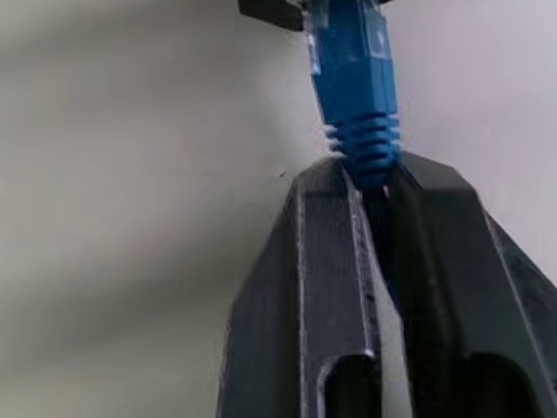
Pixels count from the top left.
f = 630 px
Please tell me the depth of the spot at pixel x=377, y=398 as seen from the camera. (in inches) 2.6
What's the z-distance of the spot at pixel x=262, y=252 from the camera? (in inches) 2.9
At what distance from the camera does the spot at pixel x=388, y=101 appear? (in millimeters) 89
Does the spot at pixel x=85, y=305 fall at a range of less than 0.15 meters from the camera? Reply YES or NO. YES.
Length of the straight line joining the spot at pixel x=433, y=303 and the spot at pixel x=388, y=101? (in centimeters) 3.4
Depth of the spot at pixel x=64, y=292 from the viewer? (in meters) 0.103
